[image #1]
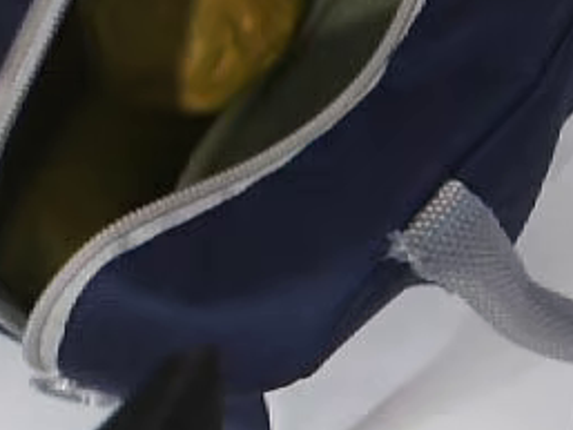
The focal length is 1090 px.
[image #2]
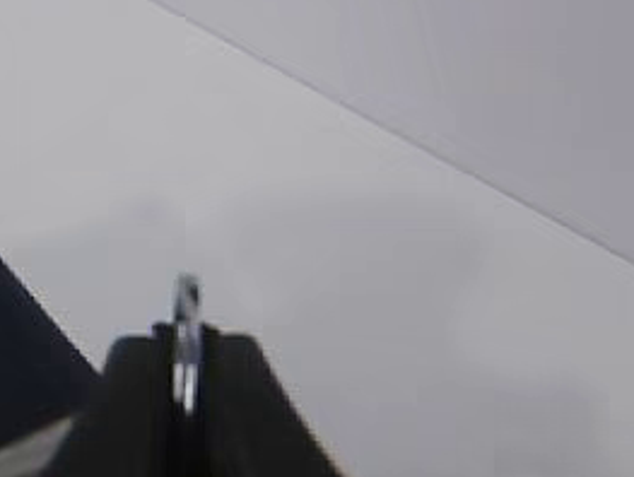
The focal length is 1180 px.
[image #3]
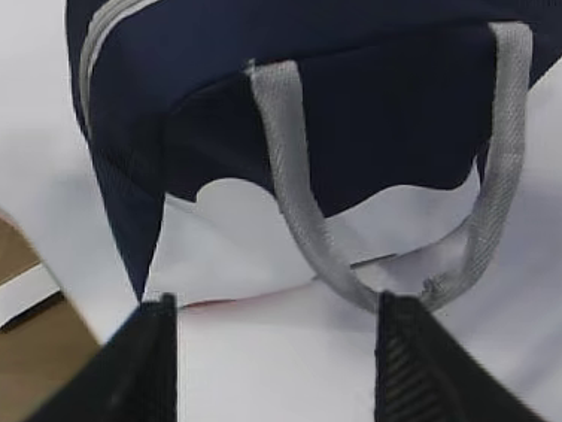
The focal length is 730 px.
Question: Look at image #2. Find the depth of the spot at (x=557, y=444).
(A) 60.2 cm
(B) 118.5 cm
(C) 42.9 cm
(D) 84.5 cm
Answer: C

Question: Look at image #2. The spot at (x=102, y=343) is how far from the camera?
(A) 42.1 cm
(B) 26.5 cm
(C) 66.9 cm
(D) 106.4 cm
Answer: A

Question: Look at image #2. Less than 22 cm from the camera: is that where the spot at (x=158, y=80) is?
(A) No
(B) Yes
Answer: A

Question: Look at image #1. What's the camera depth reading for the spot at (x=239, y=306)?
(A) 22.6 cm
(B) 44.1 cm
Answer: A

